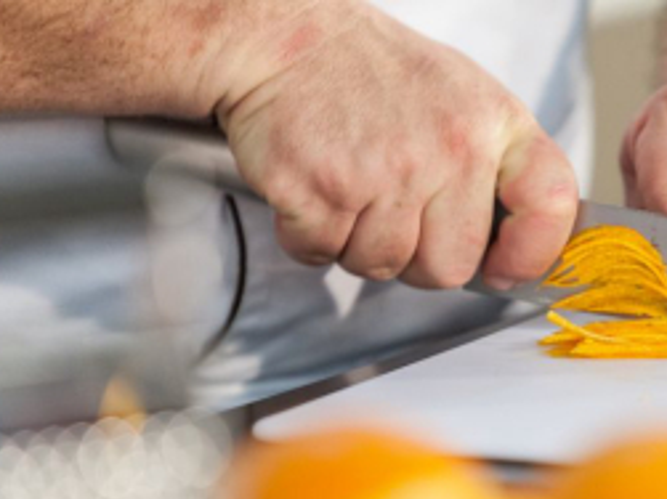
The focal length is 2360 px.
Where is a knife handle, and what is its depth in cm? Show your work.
Location: (197, 152)
Endpoints: (107, 131), (495, 226)
Apparent size = sqrt((495 - 107)**2 + (226 - 131)**2) = 399 px
Physical size ~ 14.5 cm
Depth = focal length * physical size / apparent size = 2360 * 14.5 / 399 = 85.8 cm
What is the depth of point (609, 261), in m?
0.913
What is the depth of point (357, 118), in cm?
85.8
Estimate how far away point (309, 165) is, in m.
0.862
